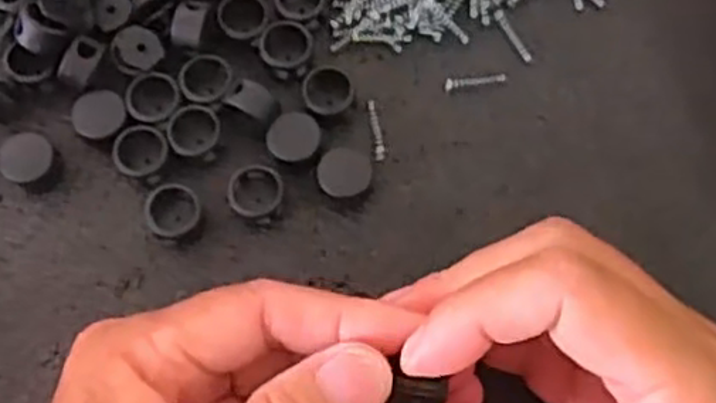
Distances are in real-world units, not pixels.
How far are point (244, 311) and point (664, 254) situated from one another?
0.461 feet

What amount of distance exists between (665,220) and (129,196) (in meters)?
0.167

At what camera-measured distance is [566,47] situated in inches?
11.85

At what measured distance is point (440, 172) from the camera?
0.288 metres

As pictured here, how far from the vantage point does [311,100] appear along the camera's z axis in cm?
29.3

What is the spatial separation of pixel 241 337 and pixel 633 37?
16.8 centimetres

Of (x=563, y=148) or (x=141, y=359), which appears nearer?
(x=141, y=359)

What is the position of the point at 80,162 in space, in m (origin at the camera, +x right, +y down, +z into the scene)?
(-0.088, -0.012, 0.288)

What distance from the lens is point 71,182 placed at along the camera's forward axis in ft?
0.939

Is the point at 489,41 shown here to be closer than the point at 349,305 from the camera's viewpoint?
No

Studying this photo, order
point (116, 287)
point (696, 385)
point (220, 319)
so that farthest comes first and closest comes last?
point (116, 287) → point (220, 319) → point (696, 385)

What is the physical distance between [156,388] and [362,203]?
3.85 inches

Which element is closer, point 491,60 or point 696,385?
point 696,385

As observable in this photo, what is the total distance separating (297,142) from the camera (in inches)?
11.07

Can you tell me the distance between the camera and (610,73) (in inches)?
11.75

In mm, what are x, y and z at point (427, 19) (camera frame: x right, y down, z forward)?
(22, -59, 300)

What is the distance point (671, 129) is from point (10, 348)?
0.213 m

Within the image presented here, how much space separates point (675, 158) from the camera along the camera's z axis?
288mm

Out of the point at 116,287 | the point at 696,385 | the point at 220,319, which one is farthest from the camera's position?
the point at 116,287

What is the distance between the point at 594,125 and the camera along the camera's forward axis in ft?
0.962

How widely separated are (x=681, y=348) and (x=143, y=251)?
160mm

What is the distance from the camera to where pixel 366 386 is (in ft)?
0.685

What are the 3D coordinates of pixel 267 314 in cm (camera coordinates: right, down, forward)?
(-2.2, 2.7, 21.8)
